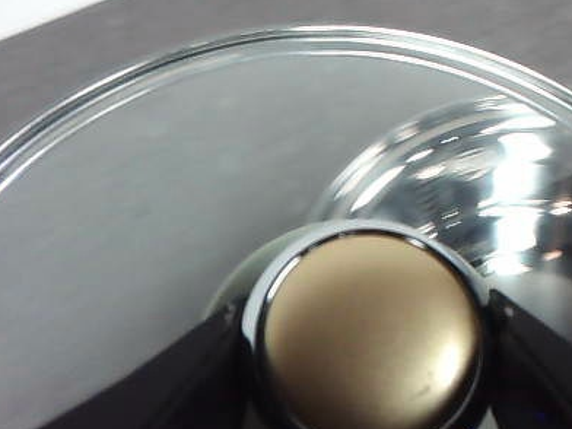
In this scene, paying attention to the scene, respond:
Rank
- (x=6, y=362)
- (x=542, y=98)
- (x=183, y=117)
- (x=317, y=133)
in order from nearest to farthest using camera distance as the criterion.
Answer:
(x=542, y=98)
(x=317, y=133)
(x=6, y=362)
(x=183, y=117)

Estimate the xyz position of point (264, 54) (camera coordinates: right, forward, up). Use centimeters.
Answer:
(-0.6, 18.5, 4.5)

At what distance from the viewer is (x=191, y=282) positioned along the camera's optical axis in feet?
1.709

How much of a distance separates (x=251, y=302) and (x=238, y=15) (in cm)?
60.0

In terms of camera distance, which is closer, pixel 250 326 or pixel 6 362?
pixel 250 326

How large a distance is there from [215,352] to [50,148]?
3.70 inches

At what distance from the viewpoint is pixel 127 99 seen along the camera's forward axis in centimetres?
18.0

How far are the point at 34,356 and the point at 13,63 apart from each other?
33.9 centimetres

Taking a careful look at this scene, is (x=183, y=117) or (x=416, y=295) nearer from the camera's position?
(x=416, y=295)

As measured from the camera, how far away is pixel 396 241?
4.55 inches

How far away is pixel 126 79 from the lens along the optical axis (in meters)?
0.177

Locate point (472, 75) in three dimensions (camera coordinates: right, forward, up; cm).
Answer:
(5.2, 17.9, 3.9)

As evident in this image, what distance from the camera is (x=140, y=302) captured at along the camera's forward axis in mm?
522

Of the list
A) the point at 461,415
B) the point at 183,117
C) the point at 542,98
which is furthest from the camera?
the point at 183,117

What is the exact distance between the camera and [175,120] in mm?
576

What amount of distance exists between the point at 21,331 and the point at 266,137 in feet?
0.763

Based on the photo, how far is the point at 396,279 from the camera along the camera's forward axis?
0.365ft

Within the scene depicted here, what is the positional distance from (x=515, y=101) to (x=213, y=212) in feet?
1.261

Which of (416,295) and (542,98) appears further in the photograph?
(542,98)

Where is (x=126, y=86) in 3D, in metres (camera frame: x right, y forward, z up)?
(-0.041, 0.178, 0.033)

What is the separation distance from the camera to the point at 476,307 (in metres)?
0.113

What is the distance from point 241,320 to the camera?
0.120 meters

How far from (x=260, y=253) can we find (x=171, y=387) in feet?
0.141
